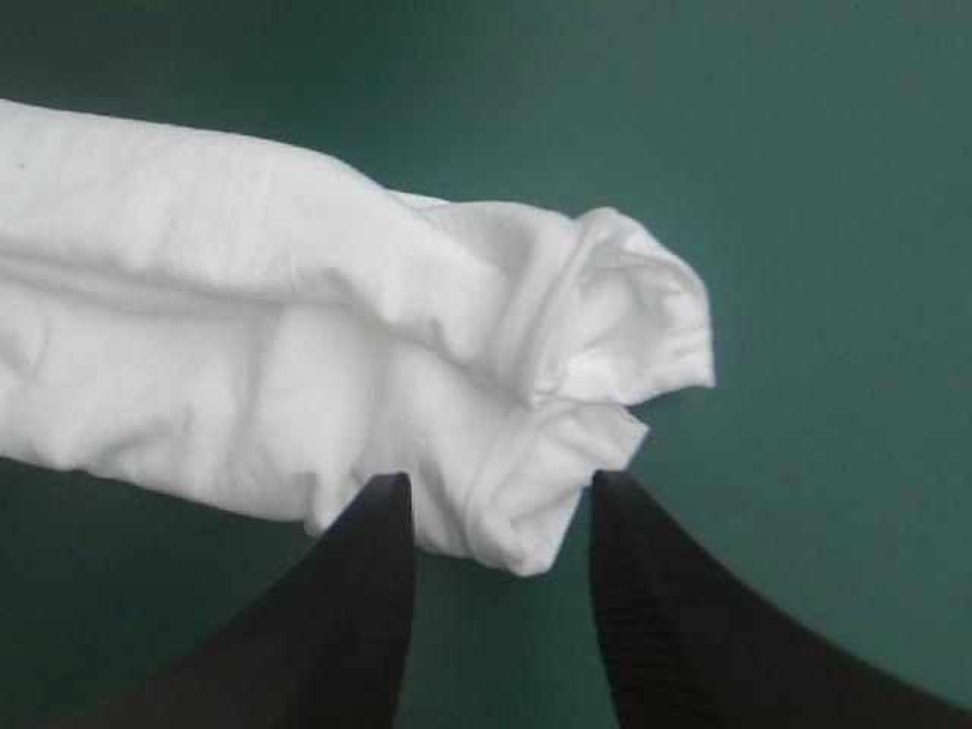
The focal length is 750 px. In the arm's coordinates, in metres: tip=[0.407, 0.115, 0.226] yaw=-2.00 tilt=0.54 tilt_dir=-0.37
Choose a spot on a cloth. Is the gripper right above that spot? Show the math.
Cloth: at (248, 330)
Going straight down, the gripper lands at: (498, 497)
Gap right in the picture ≈ -0.083 m
Gap up in the picture ≈ 0.051 m
Picture right, in the arm's axes = (cos(yaw), sin(yaw)) = (cos(-2.00), sin(-2.00)) = (-0.416, -0.909)
Picture up, in the arm's axes = (-sin(yaw), cos(yaw)) = (0.909, -0.416)
Move = gap right × picture right + gap up × picture up = -0.083 × (-0.416, -0.909) + 0.051 × (0.909, -0.416) = (0.081, 0.054) m
New position = tip + move = (0.407, 0.115) + (0.081, 0.054) = (0.488, 0.169) m
Length of the move = √(0.081² + 0.054²) = 0.097 m
Lined up (within 0.02 m)? 0.097 ≥ 0.02, so no
